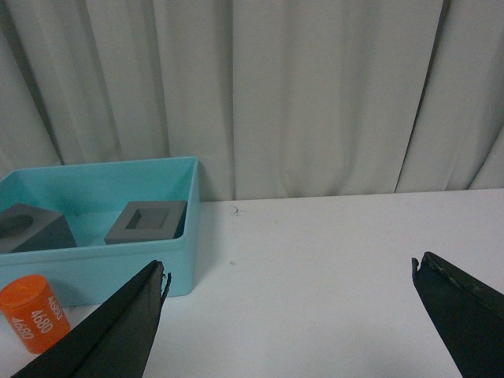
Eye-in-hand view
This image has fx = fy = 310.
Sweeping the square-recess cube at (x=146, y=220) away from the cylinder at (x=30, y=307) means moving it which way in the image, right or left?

right

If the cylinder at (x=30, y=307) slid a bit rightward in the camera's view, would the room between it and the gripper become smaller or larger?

smaller

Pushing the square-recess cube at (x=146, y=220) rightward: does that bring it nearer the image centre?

yes

